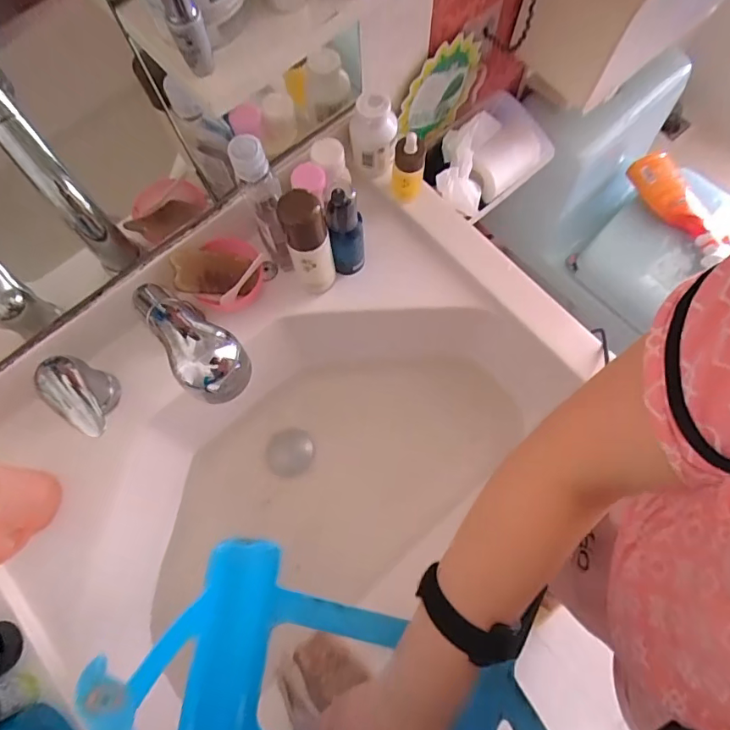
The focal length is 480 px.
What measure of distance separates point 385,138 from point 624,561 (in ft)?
1.64

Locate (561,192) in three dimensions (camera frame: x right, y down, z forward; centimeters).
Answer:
(36.3, -31.9, 89.7)

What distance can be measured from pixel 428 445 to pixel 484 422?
0.08 metres

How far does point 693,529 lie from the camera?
36.2 centimetres

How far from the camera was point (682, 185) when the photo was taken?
96.7 centimetres

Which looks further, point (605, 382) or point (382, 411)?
point (382, 411)

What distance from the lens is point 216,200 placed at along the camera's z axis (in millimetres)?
536

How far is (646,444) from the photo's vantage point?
0.25m

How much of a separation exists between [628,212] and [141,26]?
958mm

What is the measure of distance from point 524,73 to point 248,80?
0.66 metres

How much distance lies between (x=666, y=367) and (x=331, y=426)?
0.47 meters

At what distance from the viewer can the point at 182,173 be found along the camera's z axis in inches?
22.56

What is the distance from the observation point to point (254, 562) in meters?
0.44

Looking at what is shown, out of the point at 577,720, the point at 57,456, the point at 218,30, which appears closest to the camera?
the point at 218,30

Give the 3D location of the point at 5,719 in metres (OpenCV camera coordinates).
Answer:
(-0.305, 0.301, 0.412)

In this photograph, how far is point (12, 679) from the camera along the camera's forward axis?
441 millimetres

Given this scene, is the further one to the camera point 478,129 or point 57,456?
point 478,129

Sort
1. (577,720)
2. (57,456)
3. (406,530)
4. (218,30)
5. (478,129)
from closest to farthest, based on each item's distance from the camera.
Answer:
(218,30) < (57,456) < (406,530) < (478,129) < (577,720)

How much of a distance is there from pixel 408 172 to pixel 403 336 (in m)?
0.19

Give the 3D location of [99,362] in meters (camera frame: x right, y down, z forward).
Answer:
(-0.294, -0.003, 0.537)

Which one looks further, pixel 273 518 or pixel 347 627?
pixel 273 518

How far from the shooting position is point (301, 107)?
1.942 ft

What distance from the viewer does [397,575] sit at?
61.8 centimetres
